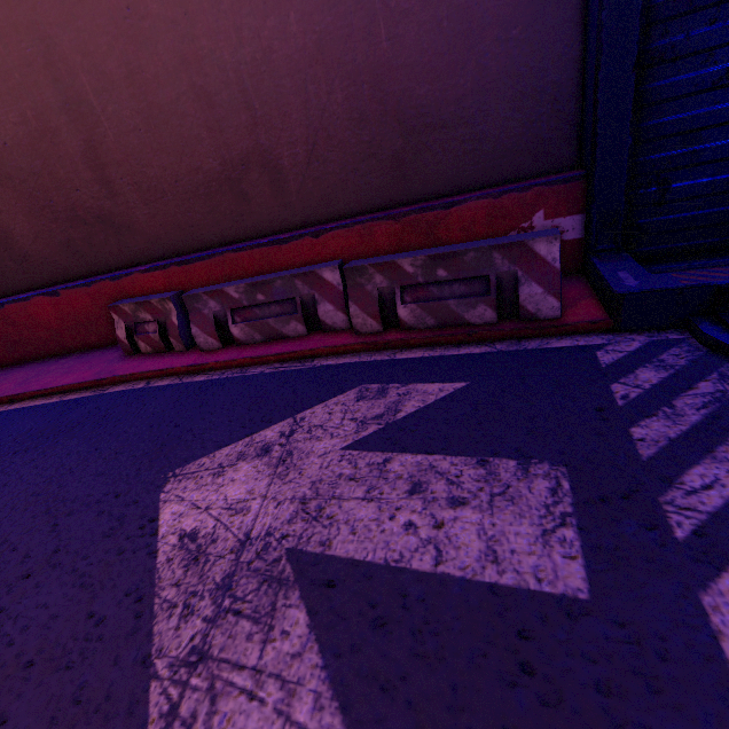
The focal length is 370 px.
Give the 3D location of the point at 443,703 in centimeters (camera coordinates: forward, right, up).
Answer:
(154, 33, -142)

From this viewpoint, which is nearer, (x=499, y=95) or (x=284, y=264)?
(x=499, y=95)

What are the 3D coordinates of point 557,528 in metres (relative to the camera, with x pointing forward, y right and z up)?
(2.09, 1.10, -0.94)

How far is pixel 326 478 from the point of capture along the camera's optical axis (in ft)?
9.39

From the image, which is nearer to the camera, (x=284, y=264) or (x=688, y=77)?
(x=688, y=77)

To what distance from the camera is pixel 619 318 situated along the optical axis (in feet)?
12.1

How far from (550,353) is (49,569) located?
4.59 metres

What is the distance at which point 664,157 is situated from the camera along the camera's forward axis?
423 cm

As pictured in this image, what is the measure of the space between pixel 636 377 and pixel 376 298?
282cm

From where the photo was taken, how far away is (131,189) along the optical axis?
21.2 ft

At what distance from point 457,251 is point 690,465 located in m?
2.85

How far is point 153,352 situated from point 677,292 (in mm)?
7106

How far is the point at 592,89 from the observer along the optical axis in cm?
410

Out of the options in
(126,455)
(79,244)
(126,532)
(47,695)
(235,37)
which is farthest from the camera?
(79,244)

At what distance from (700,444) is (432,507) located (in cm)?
178

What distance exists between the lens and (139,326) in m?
6.15

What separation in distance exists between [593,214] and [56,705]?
6.28 meters

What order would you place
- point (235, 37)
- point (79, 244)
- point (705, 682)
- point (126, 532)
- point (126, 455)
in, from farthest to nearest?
1. point (79, 244)
2. point (235, 37)
3. point (126, 455)
4. point (126, 532)
5. point (705, 682)

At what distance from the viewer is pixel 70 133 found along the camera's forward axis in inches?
241

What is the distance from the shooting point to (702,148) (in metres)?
4.09

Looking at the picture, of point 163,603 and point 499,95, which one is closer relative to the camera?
point 163,603

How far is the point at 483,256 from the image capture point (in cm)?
409

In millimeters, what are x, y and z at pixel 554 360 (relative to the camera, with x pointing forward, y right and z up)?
(3588, 1858, 39)
